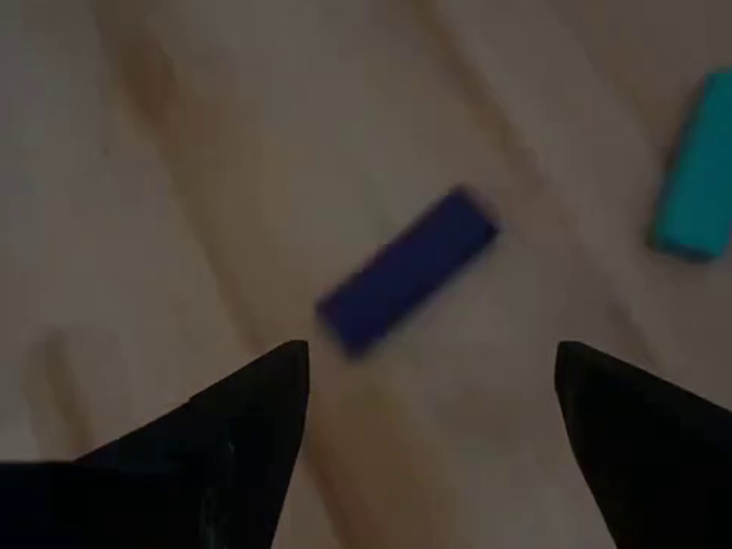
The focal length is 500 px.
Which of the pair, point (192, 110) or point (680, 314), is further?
point (192, 110)

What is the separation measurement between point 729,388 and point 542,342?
72 mm

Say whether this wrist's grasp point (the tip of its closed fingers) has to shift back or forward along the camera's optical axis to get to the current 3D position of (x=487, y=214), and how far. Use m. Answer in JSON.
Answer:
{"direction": "forward", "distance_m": 0.078}

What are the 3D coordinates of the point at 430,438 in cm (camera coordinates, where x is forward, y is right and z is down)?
(18.7, 2.5, 6.3)

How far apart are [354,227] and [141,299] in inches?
3.69

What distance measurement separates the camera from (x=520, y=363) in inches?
7.44

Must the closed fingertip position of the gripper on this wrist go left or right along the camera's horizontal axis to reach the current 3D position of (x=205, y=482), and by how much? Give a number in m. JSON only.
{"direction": "left", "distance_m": 0.035}

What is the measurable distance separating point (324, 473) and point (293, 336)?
54mm

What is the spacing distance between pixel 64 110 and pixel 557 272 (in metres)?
0.229

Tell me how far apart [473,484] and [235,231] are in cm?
13.9

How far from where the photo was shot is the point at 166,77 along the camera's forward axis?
228mm

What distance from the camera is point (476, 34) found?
217 mm

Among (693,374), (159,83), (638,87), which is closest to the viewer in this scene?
(693,374)

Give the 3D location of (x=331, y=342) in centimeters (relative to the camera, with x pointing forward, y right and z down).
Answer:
(19.8, -1.3, 2.7)

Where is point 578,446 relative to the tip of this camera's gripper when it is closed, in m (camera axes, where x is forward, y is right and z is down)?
(-0.015, 0.026, 0.014)

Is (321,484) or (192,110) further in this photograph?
(192,110)

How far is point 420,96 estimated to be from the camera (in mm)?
214

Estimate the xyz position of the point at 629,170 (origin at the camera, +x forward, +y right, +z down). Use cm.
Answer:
(19.9, 10.9, -4.3)

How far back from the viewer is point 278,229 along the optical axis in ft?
0.686

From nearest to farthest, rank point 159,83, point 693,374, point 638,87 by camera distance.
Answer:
point 693,374 < point 638,87 < point 159,83

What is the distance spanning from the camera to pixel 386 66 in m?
0.219

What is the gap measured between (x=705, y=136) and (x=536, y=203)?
2.75 inches

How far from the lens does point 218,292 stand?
0.677 feet

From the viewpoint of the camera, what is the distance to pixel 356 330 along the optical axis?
18.3 cm

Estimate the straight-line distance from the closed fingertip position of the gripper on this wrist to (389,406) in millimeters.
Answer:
88

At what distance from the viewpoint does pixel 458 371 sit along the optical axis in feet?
0.626
